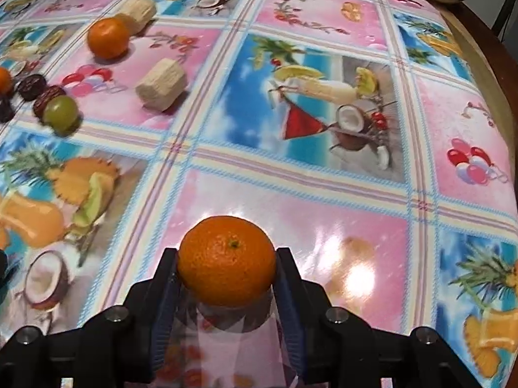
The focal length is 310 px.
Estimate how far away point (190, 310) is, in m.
0.129
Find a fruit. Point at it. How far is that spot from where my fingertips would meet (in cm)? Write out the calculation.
Where the fingertips would meet: at (227, 264), depth: about 12.9 cm
Fruit: at (226, 256), depth: about 10.0 cm
Ahead = object depth - fingertip depth = 10.0 - 12.9 = -2.9 cm
Right of the fingertips: about 0.0 cm
Down from the fingertips: about -1.1 cm
Total distance = sqrt(ahead^2 + right^2 + down^2) = sqrt((-2.9)^2 + 0.0^2 + (-1.1)^2) = 3.1 cm
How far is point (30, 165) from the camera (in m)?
0.174
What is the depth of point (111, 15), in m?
0.273
